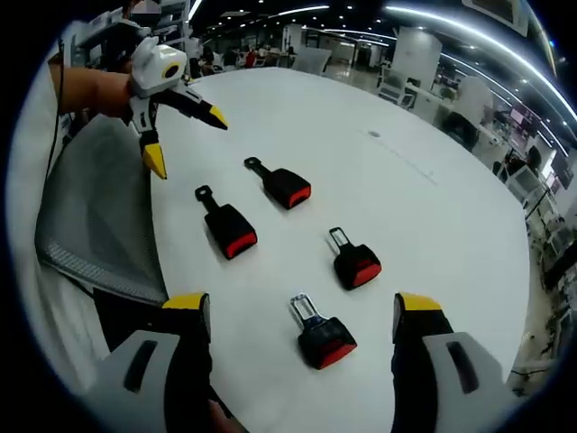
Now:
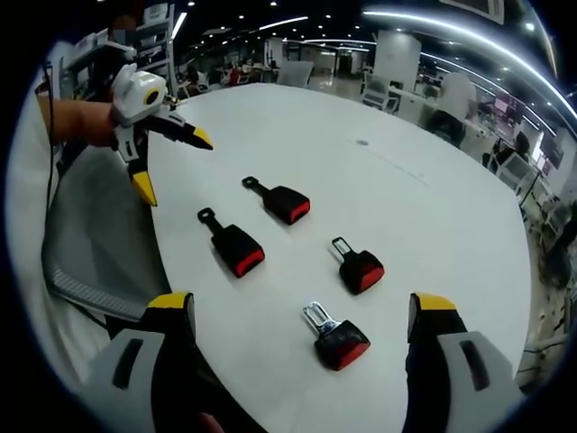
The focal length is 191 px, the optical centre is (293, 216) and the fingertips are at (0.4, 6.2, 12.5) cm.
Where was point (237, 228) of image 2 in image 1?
[232, 208]
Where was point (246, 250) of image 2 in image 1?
[239, 231]
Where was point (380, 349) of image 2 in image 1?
[366, 350]
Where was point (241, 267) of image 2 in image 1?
[231, 249]
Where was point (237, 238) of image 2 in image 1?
[231, 218]
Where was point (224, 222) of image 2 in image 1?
[220, 201]
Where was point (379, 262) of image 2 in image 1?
[376, 258]
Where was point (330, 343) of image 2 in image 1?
[315, 339]
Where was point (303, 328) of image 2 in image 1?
[288, 320]
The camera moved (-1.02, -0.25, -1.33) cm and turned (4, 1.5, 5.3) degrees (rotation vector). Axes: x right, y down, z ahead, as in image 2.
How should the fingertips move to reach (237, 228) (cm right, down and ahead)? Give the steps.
In image 1: (232, 208)
Lens distortion: small
Without the rotation = (232, 208) rotated by (-4, -1.5, -5.3) degrees = (227, 227)
Disparity in x = 227 - 237 = -10 px
Pixels from centre = 227 - 293 = -66 px
Depth = (focal length * move right - pixels from centre * move ahead) / disparity = (191 * (-1.02) - (-66) * (-1.33)) / (-10) = (-194.82 - 87.78) / (-10) = -282.6 / (-10) = 28.3 cm
Right of the camera: about -8.6 cm
Down from the camera: about 1.9 cm
Offset = (right, down, depth) - fingertips = (-8.6, 1.9, 28.3) - (0.4, 6.2, 12.5) = (-9.0, -4.3, 15.8) cm
Between the fingers? no
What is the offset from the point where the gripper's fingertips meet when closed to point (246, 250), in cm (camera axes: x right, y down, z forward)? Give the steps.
In image 1: (239, 231)
Lens distortion: small
Without the rotation = (239, 231) rotated by (-4, -1.5, -5.3) degrees = (235, 250)
Disparity in x = 235 - 246 = -11 px
Pixels from centre = 235 - 293 = -58 px
Depth = (focal length * move right - pixels from centre * move ahead) / disparity = (191 * (-1.02) - (-58) * (-1.33)) / (-11) = (-194.82 - 77.14) / (-11) = -271.96 / (-11) = 24.7 cm
Right of the camera: about -6.3 cm
Down from the camera: about 4.6 cm
Offset = (right, down, depth) - fingertips = (-6.3, 4.6, 24.7) - (0.4, 6.2, 12.5) = (-6.7, -1.6, 12.2) cm
Between the fingers? no
